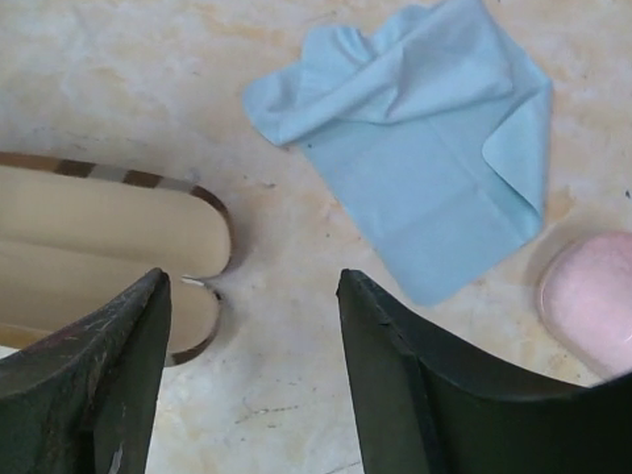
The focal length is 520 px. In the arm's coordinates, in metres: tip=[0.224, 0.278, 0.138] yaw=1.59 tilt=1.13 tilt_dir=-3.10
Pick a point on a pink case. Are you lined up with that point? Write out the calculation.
Pink case: at (615, 295)
Going straight down, the gripper lands at: (272, 309)
Gap right in the image ~ 0.156 m
Gap up in the image ~ 0.003 m
Image right, in the arm's axes = (cos(yaw), sin(yaw)) = (cos(1.59), sin(1.59)) = (-0.019, 1.000)
Image up, in the arm's axes = (-sin(yaw), cos(yaw)) = (-1.000, -0.019)
Move = gap right * image right + gap up * image up = 0.156 * (-0.019, 1.000) + 0.003 * (-1.000, -0.019) = (-0.006, 0.156) m
Goal = tip + move = (0.224, 0.278) + (-0.006, 0.156) = (0.218, 0.434) m
Length of the move = sqrt((-0.006)**2 + 0.156**2) = 0.156 m
Lined up (within 0.02 m)? 0.156 >= 0.02, so no
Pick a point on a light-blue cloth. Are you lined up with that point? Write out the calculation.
Light-blue cloth: at (419, 117)
Going straight down, the gripper lands at: (272, 309)
Gap right in the image ~ 0.082 m
Gap up in the image ~ 0.103 m
Image right, in the arm's axes = (cos(yaw), sin(yaw)) = (cos(1.59), sin(1.59)) = (-0.019, 1.000)
Image up, in the arm's axes = (-sin(yaw), cos(yaw)) = (-1.000, -0.019)
Move = gap right * image right + gap up * image up = 0.082 * (-0.019, 1.000) + 0.103 * (-1.000, -0.019) = (-0.105, 0.080) m
Goal = tip + move = (0.224, 0.278) + (-0.105, 0.080) = (0.119, 0.358) m
Length of the move = sqrt((-0.105)**2 + 0.080**2) = 0.132 m
Lined up (within 0.02 m)? 0.132 >= 0.02, so no
